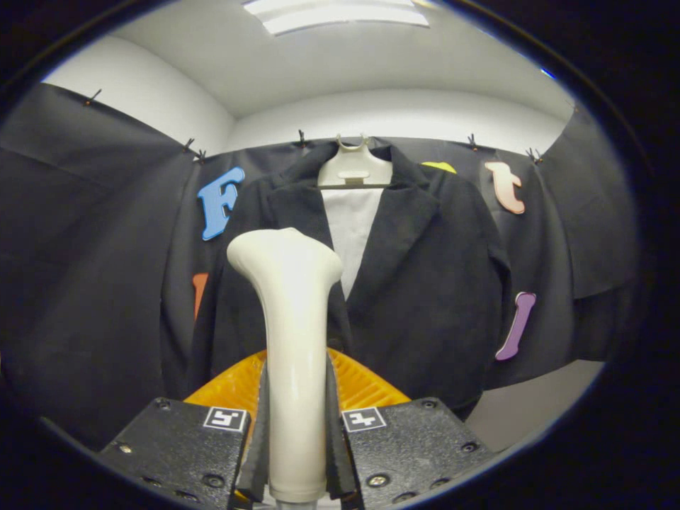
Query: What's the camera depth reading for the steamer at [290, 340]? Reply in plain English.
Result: I'd say 4.5 inches.
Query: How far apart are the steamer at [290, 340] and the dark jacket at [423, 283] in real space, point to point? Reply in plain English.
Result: Estimated: 7.0 inches.
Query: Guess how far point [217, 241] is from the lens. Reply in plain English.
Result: Approximately 32.7 inches.
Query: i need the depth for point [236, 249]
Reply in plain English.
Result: It's roughly 5.7 inches from the lens.
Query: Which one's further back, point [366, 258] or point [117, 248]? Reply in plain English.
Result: It's point [117, 248].
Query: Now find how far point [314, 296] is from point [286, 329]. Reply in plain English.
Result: Approximately 1.1 inches.
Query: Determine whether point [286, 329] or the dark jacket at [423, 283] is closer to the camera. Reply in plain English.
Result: It looks like point [286, 329] is nearer.
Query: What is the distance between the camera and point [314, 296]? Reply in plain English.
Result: Maybe 5.3 inches.
